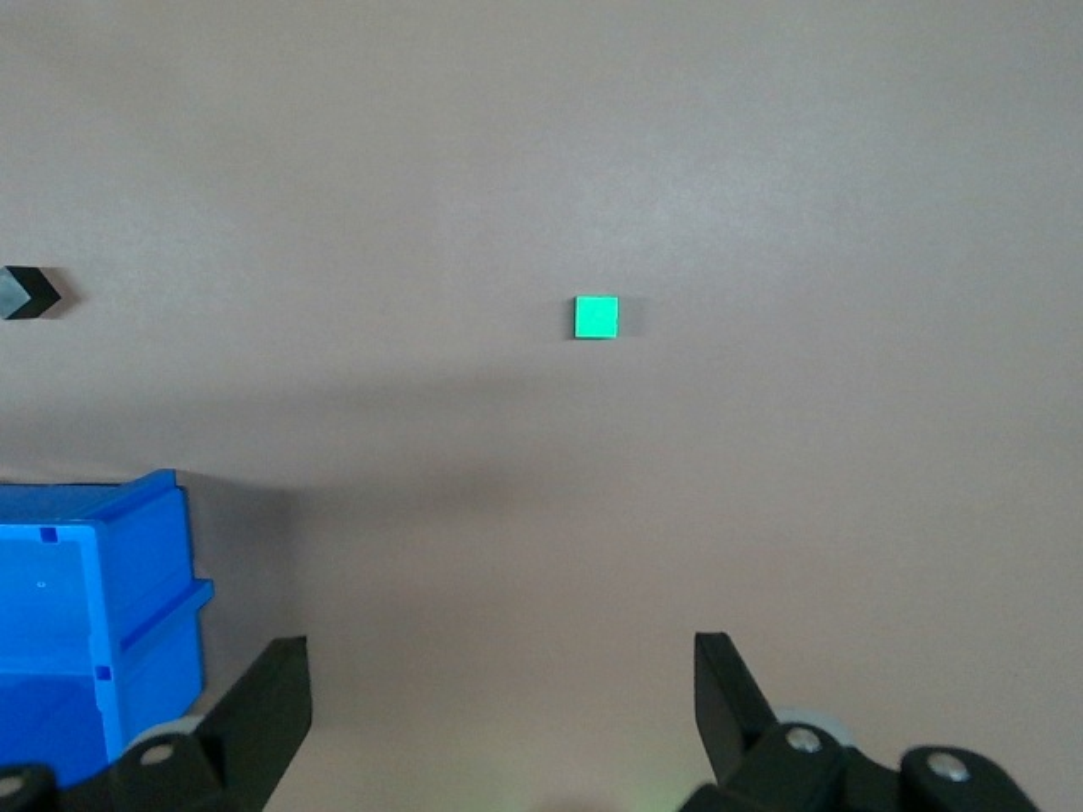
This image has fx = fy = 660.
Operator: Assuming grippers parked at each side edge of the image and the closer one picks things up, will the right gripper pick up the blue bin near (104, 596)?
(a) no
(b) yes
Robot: a
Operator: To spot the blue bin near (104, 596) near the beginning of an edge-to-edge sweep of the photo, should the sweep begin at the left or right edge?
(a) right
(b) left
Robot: b
